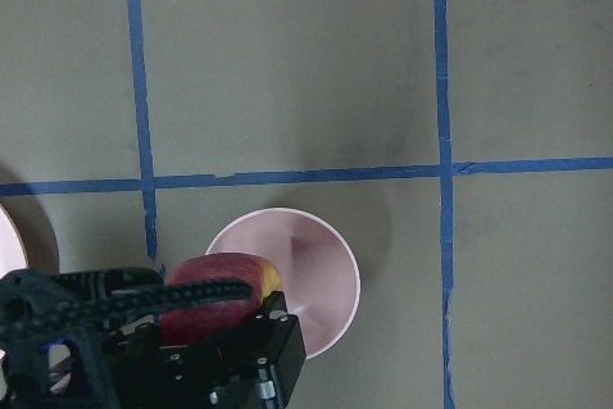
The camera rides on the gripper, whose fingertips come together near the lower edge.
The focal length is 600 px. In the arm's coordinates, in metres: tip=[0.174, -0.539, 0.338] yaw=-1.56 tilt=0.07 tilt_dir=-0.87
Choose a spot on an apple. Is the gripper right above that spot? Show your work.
Apple: pixel (184, 327)
Going straight down, the gripper lands at: (389, 223)
Offset right in the image ≈ -0.117 m
Offset up in the image ≈ -0.029 m
Image right, in the arm's axes = (cos(yaw), sin(yaw)) = (cos(-1.56), sin(-1.56)) = (0.011, -1.000)
Image up, in the arm's axes = (-sin(yaw), cos(yaw)) = (1.000, 0.011)
Move = offset right × image right + offset up × image up = -0.117 × (0.011, -1.000) + (-0.029) × (1.000, 0.011) = (-0.030, 0.117) m
Goal = tip + move = (0.174, -0.539) + (-0.030, 0.117) = (0.144, -0.422) m
Length of the move = √((-0.030)² + 0.117²) = 0.121 m
Lined up (within 0.02 m)? 0.121 ≥ 0.02, so no
